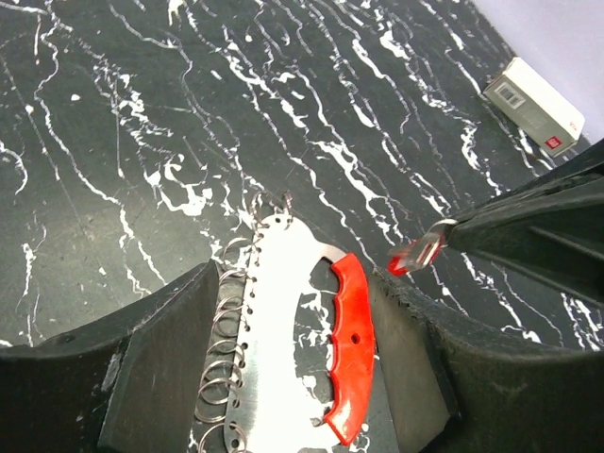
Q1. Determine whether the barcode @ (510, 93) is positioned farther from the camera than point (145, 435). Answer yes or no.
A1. Yes.

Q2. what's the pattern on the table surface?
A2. It's dark with white marble-like veins running across it.

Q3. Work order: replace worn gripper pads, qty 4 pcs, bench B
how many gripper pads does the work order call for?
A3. 4 pcs

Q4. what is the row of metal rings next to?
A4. The rings run along the left edge of the pale flat piece with the red grip.

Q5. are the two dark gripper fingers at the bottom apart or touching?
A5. apart

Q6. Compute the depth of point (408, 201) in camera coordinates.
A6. 0.311 m.

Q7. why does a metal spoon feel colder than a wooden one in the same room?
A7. Metal conducts heat away from your hand faster than wood does.

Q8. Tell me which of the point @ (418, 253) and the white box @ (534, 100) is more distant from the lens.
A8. The white box.

